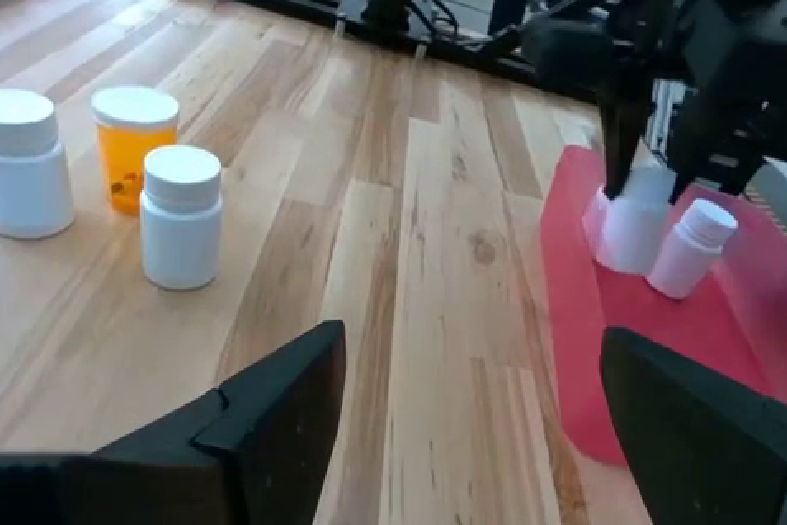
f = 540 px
To be horizontally centred in the photo, the bottle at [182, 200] would need to move right.
To bring the wide white cap at [182, 167] to the horizontal middle of the image, push it to the right.
